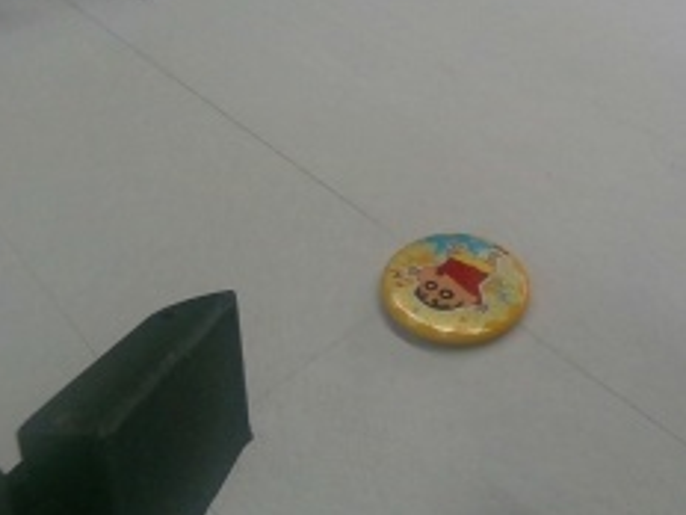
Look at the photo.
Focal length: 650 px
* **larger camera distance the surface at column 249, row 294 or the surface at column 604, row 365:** surface at column 249, row 294
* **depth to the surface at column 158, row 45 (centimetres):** 32.8
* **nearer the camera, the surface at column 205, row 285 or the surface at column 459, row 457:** surface at column 459, row 457
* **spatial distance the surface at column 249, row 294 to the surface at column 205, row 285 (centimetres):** 1.5
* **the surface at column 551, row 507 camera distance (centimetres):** 14.4
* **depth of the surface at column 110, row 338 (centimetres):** 19.9
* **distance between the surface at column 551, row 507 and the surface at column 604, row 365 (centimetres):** 4.5
